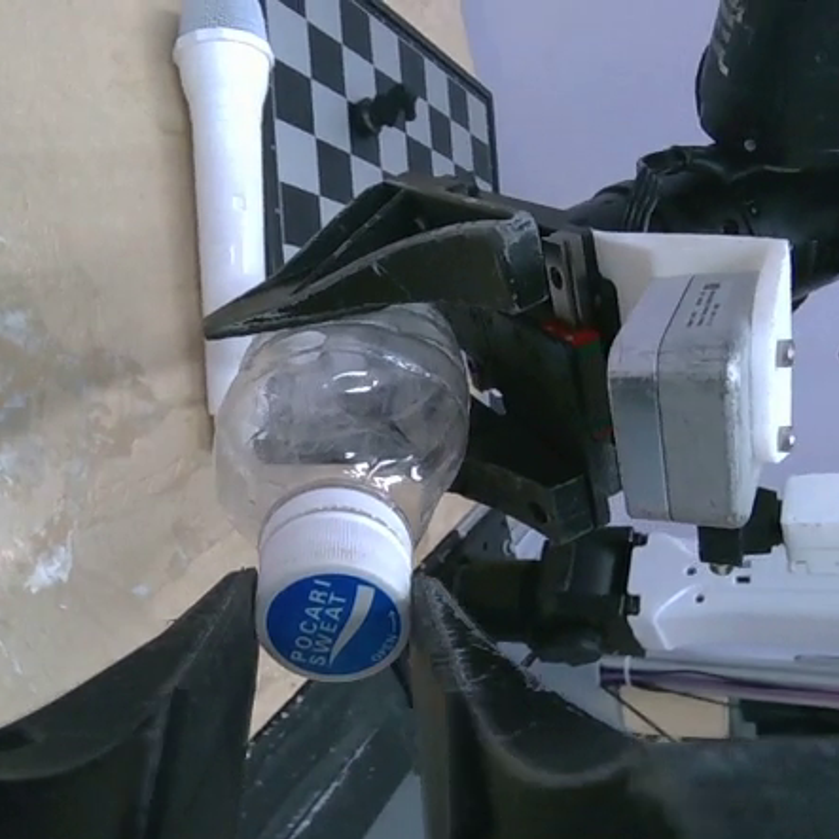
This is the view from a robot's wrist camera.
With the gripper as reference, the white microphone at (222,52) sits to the left.
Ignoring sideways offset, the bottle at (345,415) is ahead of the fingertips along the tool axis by 1.4 inches.
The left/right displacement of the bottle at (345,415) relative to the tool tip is 0.1 inches to the right.
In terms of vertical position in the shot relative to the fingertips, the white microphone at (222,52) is further up.
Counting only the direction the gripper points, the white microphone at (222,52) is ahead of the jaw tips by 12.0 inches.
